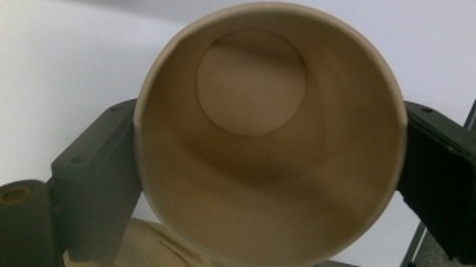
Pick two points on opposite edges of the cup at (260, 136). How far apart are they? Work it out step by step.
Real size ≈ 6.9 cm
Edge pixels: (136, 136), (405, 136)
Size in the image = 405 - 136 = 269 px
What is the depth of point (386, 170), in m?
0.090
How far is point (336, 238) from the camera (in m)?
0.092
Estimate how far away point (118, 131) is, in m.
0.079
